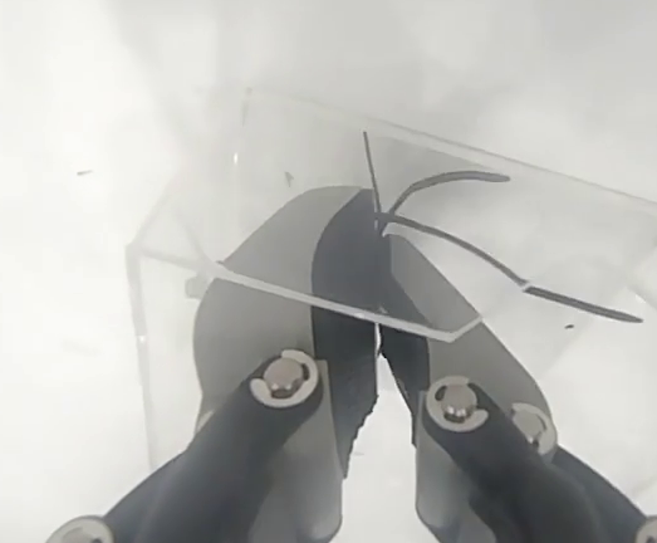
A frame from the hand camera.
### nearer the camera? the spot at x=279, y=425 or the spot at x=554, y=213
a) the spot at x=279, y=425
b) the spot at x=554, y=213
a

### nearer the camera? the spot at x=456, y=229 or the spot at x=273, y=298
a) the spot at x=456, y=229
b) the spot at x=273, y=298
b

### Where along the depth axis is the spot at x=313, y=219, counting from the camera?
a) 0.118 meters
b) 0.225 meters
a

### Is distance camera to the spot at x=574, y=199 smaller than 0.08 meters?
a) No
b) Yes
a

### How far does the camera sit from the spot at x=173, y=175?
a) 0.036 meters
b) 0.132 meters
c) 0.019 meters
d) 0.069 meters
b

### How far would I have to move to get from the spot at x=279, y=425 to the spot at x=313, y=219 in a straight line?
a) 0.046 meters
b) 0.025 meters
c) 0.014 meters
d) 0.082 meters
a

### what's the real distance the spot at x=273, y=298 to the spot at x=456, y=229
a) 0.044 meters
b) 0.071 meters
a

